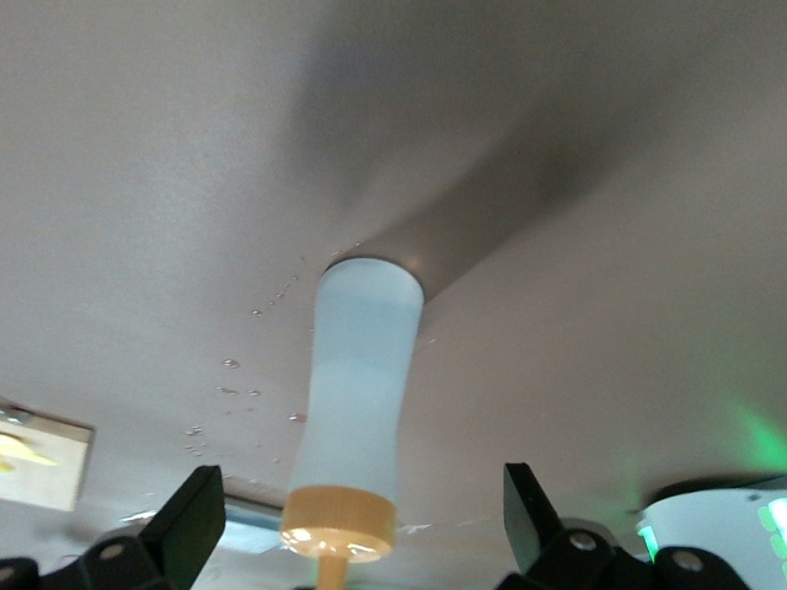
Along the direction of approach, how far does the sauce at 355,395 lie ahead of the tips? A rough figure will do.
3 inches
